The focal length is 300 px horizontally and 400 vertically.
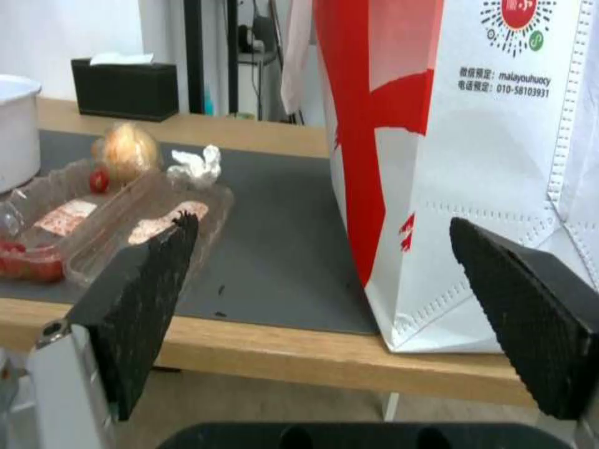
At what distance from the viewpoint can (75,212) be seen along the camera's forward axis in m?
0.365

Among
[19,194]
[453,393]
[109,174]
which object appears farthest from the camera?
[109,174]

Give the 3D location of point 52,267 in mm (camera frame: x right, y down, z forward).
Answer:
(-230, 32, 279)

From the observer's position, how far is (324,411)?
113.9 centimetres

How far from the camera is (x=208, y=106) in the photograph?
1.097 m

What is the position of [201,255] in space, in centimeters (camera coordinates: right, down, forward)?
(-10.7, 2.7, 32.9)

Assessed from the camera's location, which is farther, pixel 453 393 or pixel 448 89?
pixel 453 393

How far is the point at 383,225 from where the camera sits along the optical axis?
0.242 meters

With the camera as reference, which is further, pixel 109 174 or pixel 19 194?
pixel 109 174

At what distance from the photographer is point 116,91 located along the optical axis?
0.766 metres

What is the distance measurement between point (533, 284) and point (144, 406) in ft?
4.162

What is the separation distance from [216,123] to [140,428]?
0.835 m

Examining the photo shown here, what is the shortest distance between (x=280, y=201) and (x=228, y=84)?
123.1cm

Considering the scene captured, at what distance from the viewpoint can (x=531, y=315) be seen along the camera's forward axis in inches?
3.22

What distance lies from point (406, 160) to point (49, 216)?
1.281 ft

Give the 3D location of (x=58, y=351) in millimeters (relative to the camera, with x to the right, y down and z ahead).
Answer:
(-53, 21, 66)

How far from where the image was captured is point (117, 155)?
44.6 cm

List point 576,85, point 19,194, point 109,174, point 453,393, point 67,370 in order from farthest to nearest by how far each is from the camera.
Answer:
point 109,174
point 19,194
point 453,393
point 576,85
point 67,370

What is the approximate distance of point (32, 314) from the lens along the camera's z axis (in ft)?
0.849

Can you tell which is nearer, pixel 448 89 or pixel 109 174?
pixel 448 89

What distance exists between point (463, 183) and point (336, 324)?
0.137 m

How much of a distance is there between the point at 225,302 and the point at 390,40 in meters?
0.216

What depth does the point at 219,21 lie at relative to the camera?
4.429ft
